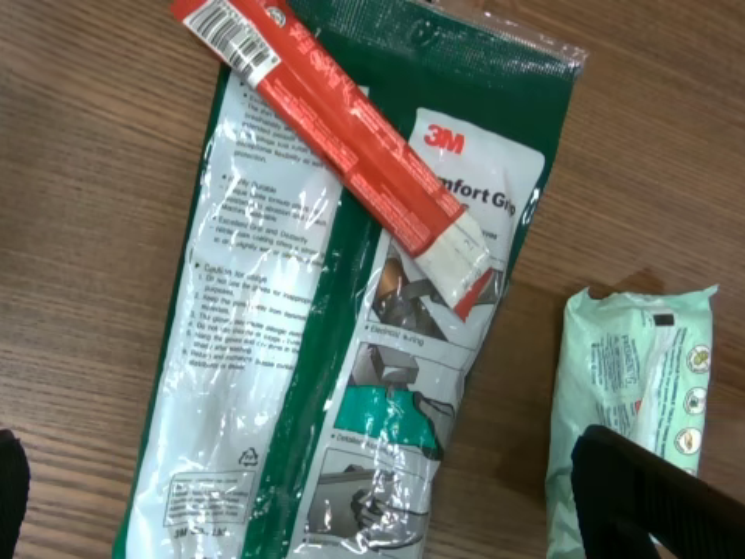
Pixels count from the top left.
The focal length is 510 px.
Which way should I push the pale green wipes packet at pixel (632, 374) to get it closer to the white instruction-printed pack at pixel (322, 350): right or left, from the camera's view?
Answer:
Left
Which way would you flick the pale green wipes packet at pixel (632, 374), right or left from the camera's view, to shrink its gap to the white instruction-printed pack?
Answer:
Left
